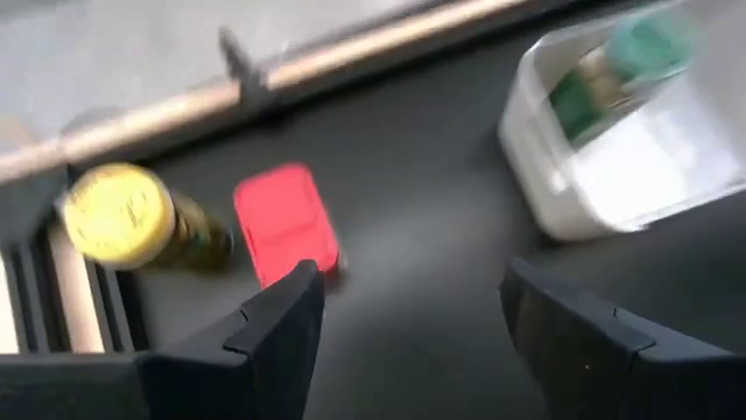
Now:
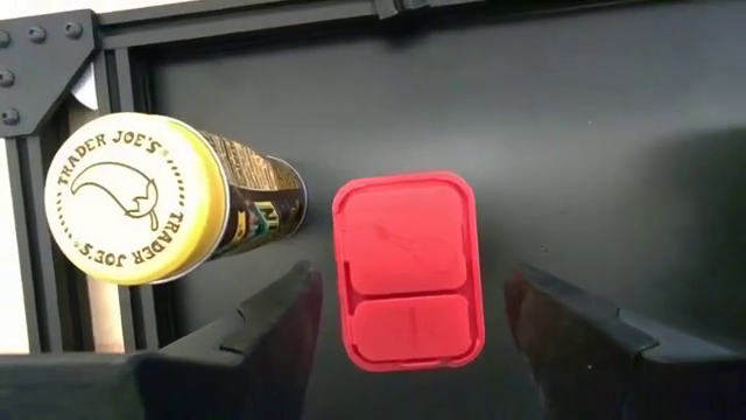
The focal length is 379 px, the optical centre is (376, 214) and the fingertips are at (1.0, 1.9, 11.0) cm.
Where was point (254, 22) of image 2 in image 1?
[175, 138]
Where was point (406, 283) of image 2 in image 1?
[282, 226]
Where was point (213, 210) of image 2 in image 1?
[163, 211]
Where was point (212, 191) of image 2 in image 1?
[161, 202]
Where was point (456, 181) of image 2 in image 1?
[297, 165]
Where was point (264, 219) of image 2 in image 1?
[198, 232]
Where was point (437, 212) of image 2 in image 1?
[291, 183]
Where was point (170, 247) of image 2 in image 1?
[140, 231]
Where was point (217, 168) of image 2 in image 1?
[163, 192]
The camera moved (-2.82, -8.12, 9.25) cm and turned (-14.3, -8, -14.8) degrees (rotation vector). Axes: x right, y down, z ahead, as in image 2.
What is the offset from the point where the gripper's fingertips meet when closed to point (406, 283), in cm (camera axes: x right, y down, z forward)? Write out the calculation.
Same point in image 1: (282, 226)
Lens distortion: small
Corrected for the turn = (282, 226) rotated by (14.3, 8, 14.8) degrees = (347, 114)
Parallax in y = 114 − 283 = -169 px
Pixels from centre = 114 − 214 = -100 px
Depth = (focal length × move down − pixels from centre × move ahead) ÷ parallax = (379 × (-8.12) − (-100) × 9.25) ÷ (-169) = (-3077.48 − (-925)) ÷ (-169) = -2152.48 ÷ (-169) = 12.7 cm
Right of the camera = (x − centre x) × depth ÷ focal length = (406 − 376) × 12.7 ÷ 379 = 1.0 cm
Down from the camera = (y − centre y) × depth ÷ focal length = (283 − 214) × 12.7 ÷ 379 = 2.3 cm
From the fingertips = (right, down, depth) − fingertips = (1.0, 2.3, 12.7) − (1.0, 1.9, 11.0) = (0.0, 0.4, 1.7) cm
Is that point where the fingertips would close? no
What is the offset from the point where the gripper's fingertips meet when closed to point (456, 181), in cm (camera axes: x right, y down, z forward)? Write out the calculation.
Same point in image 1: (297, 165)
Lens distortion: small
Corrected for the turn = (297, 165) rotated by (14.3, 8, 14.8) degrees = (376, 53)
Parallax in y = 53 − 181 = -128 px
Pixels from centre = 53 − 214 = -161 px
Depth = (focal length × move down − pixels from centre × move ahead) ÷ parallax = (379 × (-8.12) − (-161) × 9.25) ÷ (-128) = (-3077.48 − (-1489.25)) ÷ (-128) = -1588.23 ÷ (-128) = 12.4 cm
Right of the camera = (x − centre x) × depth ÷ focal length = (456 − 376) × 12.4 ÷ 379 = 2.6 cm
Down from the camera = (y − centre y) × depth ÷ focal length = (181 − 214) × 12.4 ÷ 379 = -1.1 cm
From the fingertips = (right, down, depth) − fingertips = (2.6, -1.1, 12.4) − (1.0, 1.9, 11.0) = (1.6, -3.0, 1.4) cm
Is that point where the fingertips would close? no
